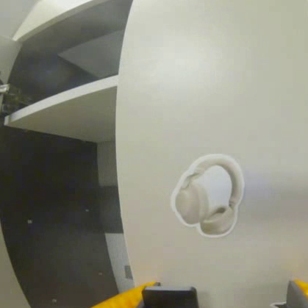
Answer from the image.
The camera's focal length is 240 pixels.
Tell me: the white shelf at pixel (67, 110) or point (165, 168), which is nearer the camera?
Point (165, 168)

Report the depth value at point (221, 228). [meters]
0.129 meters

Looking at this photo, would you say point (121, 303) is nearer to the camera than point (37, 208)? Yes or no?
Yes

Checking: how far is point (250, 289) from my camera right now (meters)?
0.115 meters

